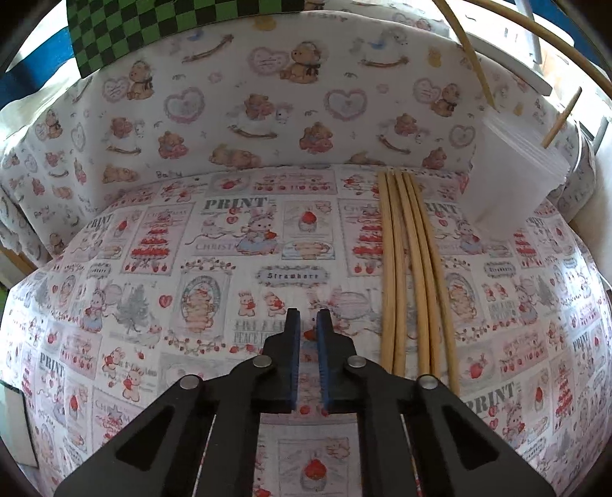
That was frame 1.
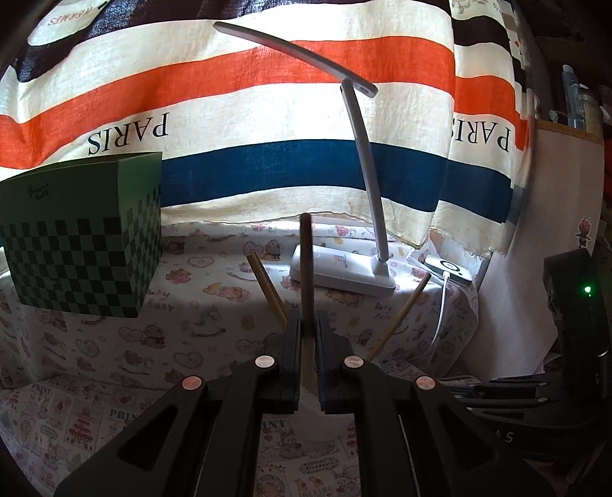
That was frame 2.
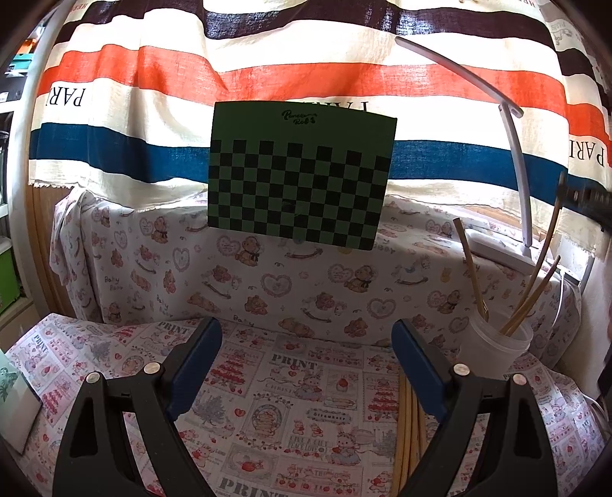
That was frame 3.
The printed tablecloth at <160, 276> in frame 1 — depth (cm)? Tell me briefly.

It's about 14.7 cm away.

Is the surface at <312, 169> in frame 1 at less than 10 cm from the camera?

no

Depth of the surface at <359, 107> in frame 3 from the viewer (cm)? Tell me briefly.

I'd say 30.9 cm.

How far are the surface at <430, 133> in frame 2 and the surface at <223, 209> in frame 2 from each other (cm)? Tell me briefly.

~26.5 cm

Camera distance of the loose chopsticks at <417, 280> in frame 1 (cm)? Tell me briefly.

The loose chopsticks at <417, 280> in frame 1 sits about 14.2 cm away.

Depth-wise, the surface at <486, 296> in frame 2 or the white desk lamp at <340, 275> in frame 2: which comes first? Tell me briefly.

The white desk lamp at <340, 275> in frame 2 is closer.

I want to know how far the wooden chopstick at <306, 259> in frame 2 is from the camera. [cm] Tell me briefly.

That's 10.4 cm.

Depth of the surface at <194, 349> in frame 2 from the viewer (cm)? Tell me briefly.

22.4 cm from the camera.

